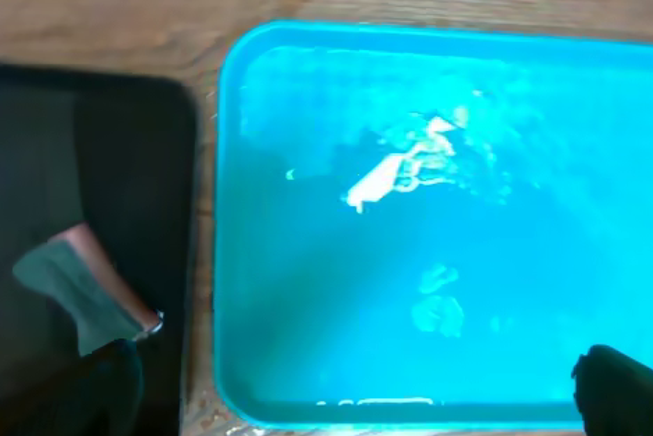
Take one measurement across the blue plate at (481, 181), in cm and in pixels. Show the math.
True size ≈ 31.0 cm
Edge pixels: (475, 426), (488, 34)
Size in pixels = sqrt((488 - 475)^2 + (426 - 34)^2) = 392 px
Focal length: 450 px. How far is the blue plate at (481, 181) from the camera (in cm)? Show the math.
Depth = focal length * true size / size in pixels = 450 * 31.0 / 392 = 35.6 cm
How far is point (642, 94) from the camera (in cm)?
36.2
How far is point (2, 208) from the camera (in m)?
0.329
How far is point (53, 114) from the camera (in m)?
0.329
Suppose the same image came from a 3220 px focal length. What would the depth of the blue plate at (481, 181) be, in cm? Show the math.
Depth = focal length * true size / size in pixels = 3220 * 31.0 / 392 = 254.6 cm
